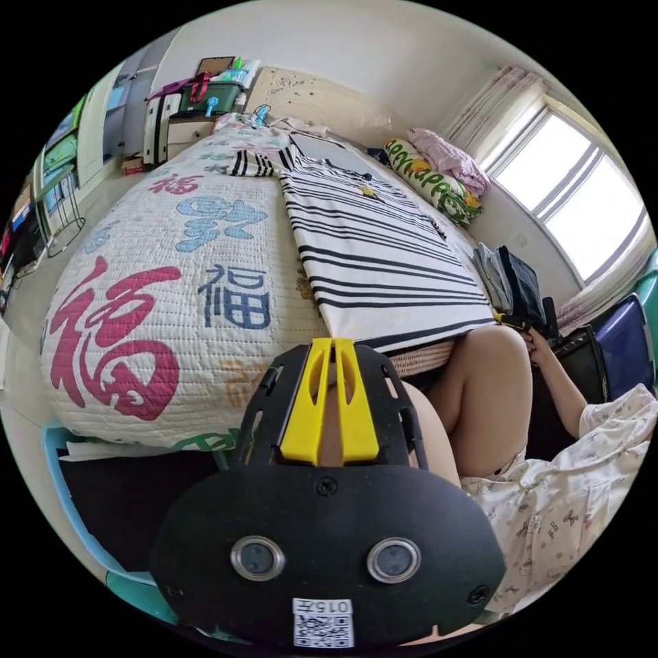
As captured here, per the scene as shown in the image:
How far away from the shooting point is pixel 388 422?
2.76 inches

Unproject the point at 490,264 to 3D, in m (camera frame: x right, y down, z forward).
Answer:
(0.873, -0.389, 0.807)

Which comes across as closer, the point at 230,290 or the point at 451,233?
the point at 230,290

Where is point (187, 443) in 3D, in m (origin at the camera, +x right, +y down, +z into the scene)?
(-0.218, 0.162, 0.209)

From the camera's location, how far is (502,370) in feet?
0.97

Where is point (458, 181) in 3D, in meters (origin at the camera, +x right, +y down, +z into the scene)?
(1.122, -1.370, 1.159)

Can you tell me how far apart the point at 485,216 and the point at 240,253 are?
92.11 inches

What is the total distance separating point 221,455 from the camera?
30.3cm

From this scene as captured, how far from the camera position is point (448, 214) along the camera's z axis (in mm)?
1424

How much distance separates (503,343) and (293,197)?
0.58 m

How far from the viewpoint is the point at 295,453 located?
0.199 feet

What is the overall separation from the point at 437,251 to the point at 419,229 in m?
0.11

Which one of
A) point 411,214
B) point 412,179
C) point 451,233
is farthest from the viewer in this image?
point 412,179

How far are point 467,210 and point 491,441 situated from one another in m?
2.07

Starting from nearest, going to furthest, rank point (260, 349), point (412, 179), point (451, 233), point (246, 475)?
point (246, 475) → point (260, 349) → point (451, 233) → point (412, 179)

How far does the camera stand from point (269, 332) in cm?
22.9

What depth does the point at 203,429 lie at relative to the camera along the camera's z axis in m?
0.21

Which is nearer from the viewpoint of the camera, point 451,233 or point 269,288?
point 269,288

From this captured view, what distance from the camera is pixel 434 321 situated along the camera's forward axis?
348 mm

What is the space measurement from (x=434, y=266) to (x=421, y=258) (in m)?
0.05

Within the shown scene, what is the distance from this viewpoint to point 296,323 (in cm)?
25.1

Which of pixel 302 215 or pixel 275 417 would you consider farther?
pixel 302 215

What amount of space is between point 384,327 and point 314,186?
1.587 feet
